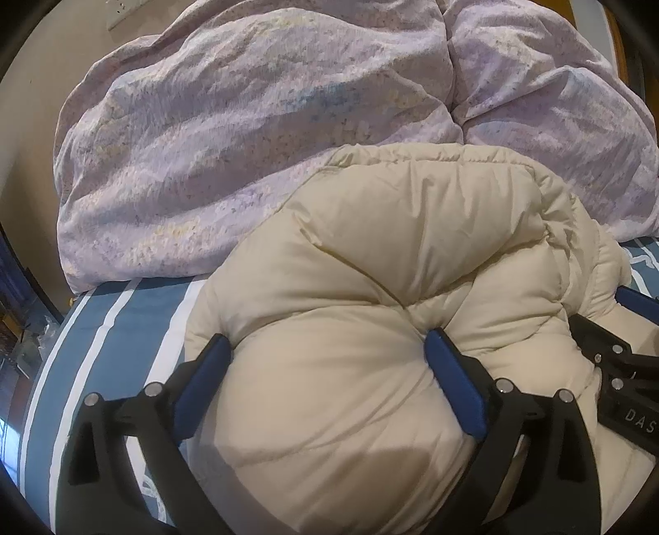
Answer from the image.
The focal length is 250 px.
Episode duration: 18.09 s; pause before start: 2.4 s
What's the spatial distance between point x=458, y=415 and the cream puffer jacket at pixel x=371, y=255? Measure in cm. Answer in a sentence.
The estimated distance from the cream puffer jacket at pixel x=371, y=255 to point x=458, y=415 is 6.9 centimeters.
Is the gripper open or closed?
Open
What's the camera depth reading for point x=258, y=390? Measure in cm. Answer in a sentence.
From where the picture was taken, point x=258, y=390 is about 7.9 centimeters away.
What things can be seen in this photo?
A puffy cream quilted item, a pale purple floral cover, a blue-and-white striped sheet, a wall and black gripper parts with blue pads are in view.
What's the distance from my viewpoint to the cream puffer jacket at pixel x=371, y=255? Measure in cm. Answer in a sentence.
The cream puffer jacket at pixel x=371, y=255 lies at roughly 9.8 centimeters from the camera.
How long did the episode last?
The episode lasted 18.09 s.
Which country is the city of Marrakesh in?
Morocco
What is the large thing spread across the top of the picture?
It is a rumpled, light purple fabric cover with a floral pattern, like a duvet.
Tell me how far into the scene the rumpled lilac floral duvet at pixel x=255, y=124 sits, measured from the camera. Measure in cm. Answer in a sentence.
The distance from the camera to the rumpled lilac floral duvet at pixel x=255, y=124 is 18.7 centimeters.
